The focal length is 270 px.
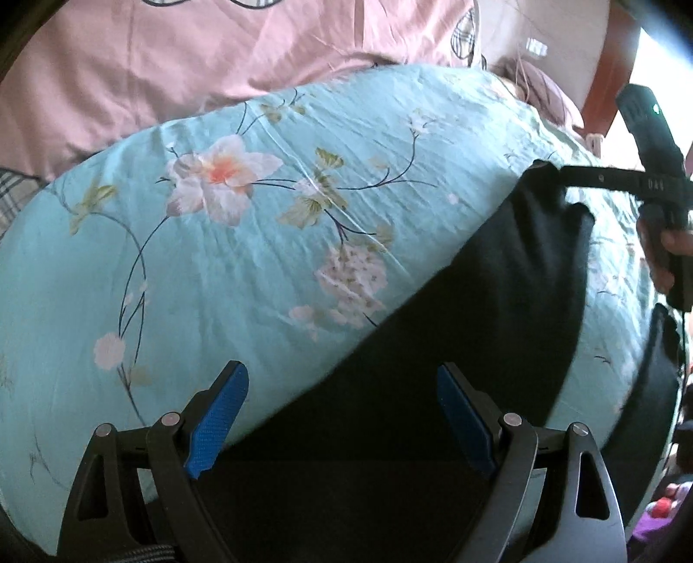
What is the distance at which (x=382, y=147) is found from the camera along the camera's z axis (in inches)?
8.78

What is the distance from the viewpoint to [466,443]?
74 mm

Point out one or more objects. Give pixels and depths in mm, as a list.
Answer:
- teal floral bedspread (243,269): 171 mm

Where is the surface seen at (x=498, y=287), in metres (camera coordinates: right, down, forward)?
(0.103, -0.002, 0.152)

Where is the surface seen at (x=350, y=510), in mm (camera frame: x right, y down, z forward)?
(5, 110, 101)

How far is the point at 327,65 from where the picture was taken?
0.931 feet

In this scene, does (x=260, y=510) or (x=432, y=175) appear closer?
(x=260, y=510)

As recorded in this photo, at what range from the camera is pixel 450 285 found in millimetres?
157

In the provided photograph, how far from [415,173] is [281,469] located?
23.5 centimetres

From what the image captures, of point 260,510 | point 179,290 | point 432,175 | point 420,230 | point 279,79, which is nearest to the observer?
point 260,510

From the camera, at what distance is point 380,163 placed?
8.41 inches

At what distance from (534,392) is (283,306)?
16.9cm

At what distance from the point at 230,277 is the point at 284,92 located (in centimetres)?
26.2

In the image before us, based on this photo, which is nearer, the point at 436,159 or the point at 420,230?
the point at 420,230

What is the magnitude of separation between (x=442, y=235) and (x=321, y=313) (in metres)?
0.103

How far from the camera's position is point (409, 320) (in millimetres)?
152

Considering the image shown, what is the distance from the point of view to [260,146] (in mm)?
220

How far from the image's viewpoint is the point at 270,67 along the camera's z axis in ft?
0.818
